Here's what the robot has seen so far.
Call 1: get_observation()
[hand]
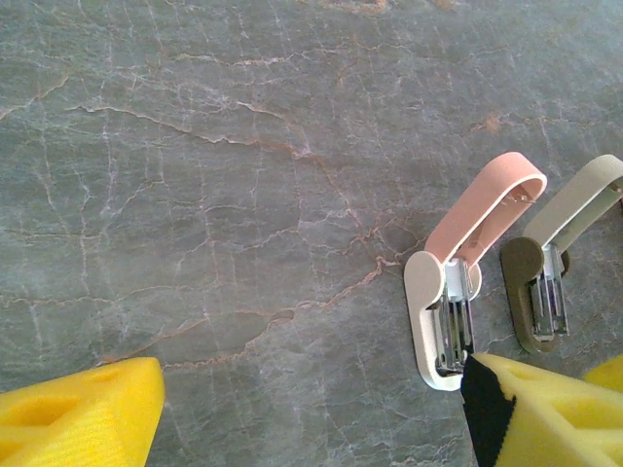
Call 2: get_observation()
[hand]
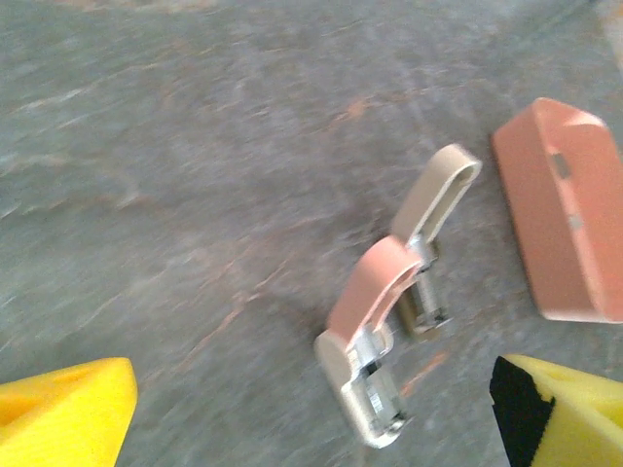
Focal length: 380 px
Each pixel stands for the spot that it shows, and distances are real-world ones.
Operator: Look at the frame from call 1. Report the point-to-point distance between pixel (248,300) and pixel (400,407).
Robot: 8.6 cm
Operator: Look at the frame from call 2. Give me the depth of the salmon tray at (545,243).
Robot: 28.7 cm
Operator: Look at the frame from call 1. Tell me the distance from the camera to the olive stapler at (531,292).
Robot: 21.8 cm
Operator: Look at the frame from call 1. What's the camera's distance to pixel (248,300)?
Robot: 15.8 cm
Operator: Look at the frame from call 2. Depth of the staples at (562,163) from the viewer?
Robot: 38.0 cm
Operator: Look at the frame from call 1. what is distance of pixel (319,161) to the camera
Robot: 19.3 cm
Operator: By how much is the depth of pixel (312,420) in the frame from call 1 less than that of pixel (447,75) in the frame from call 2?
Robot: 17.3 cm
